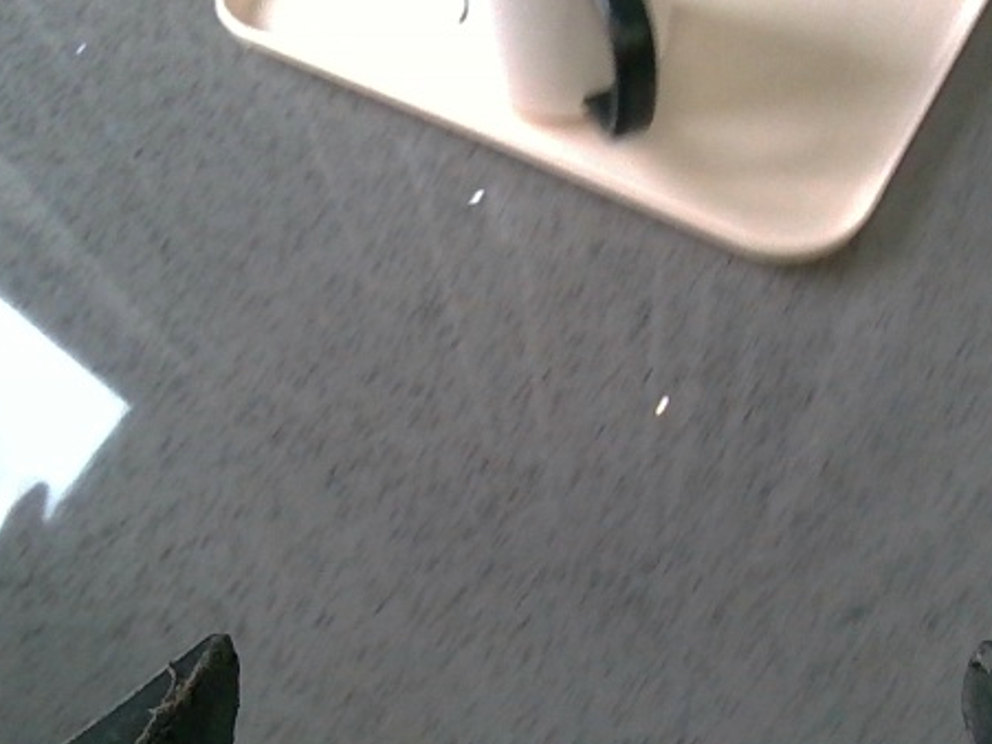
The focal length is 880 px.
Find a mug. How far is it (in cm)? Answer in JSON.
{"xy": [577, 1], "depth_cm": 28.1}
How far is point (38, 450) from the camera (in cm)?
31.4
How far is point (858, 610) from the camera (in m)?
0.28
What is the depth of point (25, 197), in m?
0.36
